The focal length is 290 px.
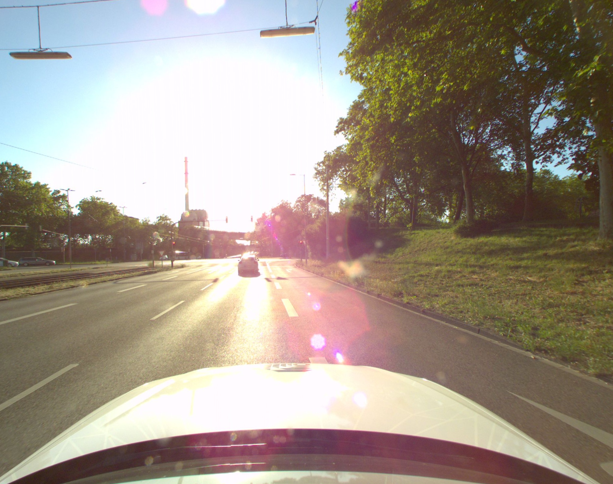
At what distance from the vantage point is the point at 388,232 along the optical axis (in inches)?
1373

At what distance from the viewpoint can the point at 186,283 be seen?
51.1 feet

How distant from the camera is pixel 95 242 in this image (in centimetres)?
7514

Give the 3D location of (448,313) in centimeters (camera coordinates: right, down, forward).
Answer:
(340, 171, 725)

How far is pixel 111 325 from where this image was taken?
6.00 metres

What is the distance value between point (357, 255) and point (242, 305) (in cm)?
2122

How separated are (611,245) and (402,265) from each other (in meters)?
8.54

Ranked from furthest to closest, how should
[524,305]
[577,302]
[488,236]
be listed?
[488,236] → [524,305] → [577,302]

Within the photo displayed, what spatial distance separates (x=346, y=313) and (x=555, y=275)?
5.76 metres

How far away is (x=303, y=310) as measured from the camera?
25.8 feet

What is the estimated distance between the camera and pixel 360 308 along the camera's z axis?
8.27 m

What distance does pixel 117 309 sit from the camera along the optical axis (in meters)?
7.84

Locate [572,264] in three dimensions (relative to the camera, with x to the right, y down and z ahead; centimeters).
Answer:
(860, 74, 1016)

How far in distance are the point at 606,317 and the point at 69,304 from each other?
1397cm

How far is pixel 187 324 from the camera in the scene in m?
6.08

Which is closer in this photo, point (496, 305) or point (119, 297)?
point (496, 305)

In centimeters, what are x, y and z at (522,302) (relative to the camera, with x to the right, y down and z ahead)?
(542, 153, 777)

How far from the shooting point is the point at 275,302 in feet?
30.0

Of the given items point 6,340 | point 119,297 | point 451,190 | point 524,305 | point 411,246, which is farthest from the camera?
point 451,190

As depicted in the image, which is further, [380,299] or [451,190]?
[451,190]

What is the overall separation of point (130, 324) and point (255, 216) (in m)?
31.8

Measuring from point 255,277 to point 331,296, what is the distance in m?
10.1

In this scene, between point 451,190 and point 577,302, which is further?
point 451,190
